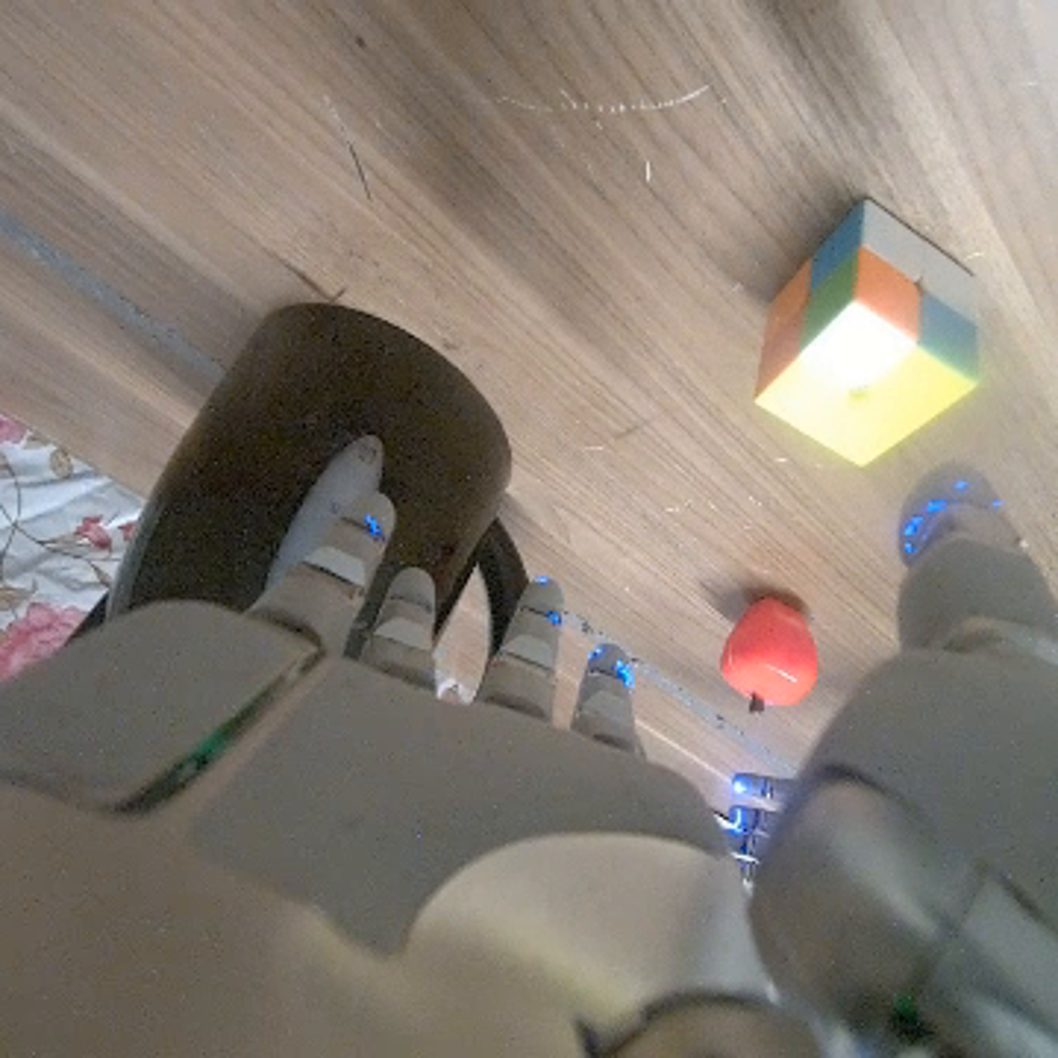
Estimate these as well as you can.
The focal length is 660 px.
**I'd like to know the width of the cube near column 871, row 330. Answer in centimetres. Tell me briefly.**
6.7 cm or so.

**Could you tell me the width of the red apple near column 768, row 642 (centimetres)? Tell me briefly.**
5.3 cm

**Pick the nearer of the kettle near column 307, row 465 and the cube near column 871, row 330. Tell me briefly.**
The nearer one is the cube.

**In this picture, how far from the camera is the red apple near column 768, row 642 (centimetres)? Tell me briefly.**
I'd say 39.2 cm.

